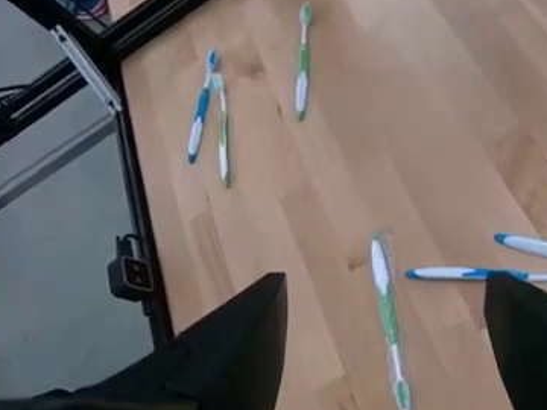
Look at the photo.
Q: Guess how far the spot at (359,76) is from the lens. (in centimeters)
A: 62.0 cm.
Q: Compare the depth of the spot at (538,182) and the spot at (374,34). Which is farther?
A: The spot at (374,34).
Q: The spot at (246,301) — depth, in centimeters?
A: 8.8 cm.
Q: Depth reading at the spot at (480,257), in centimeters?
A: 46.4 cm.
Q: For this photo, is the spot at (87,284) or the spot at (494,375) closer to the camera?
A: The spot at (494,375).
